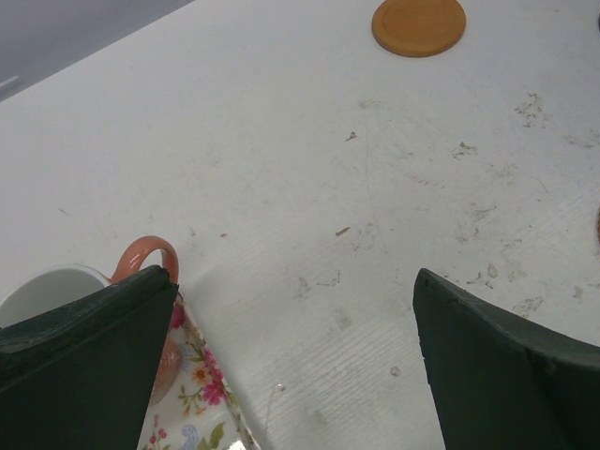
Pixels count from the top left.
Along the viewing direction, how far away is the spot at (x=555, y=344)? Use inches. Around 3.1 in.
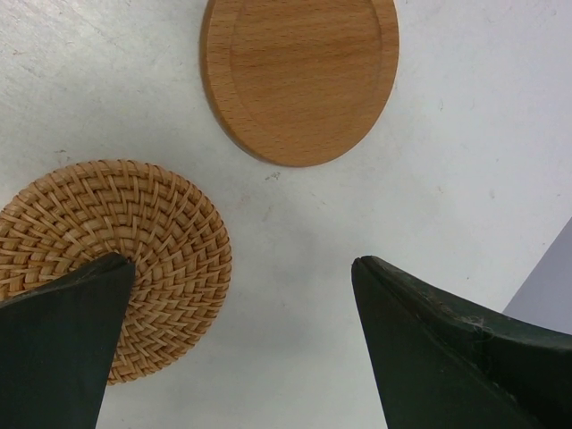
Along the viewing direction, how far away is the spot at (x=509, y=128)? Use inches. Around 9.3 in.
